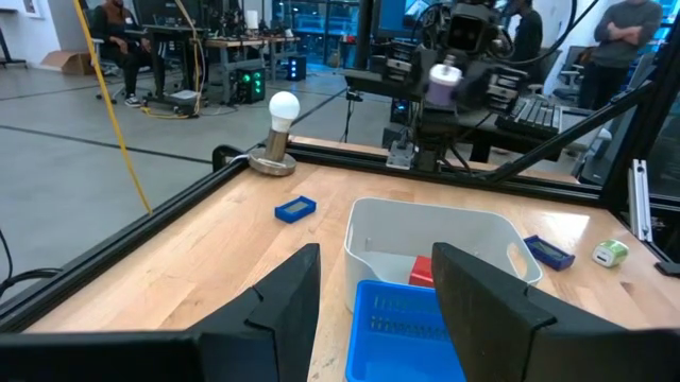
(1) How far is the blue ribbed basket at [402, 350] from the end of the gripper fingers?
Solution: 26.0 cm
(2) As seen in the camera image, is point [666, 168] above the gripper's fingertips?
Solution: yes
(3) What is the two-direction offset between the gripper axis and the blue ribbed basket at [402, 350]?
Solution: 4.6 cm right / 19.8 cm down
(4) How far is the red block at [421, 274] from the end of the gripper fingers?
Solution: 31.2 cm
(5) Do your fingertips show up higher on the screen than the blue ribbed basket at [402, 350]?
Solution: yes
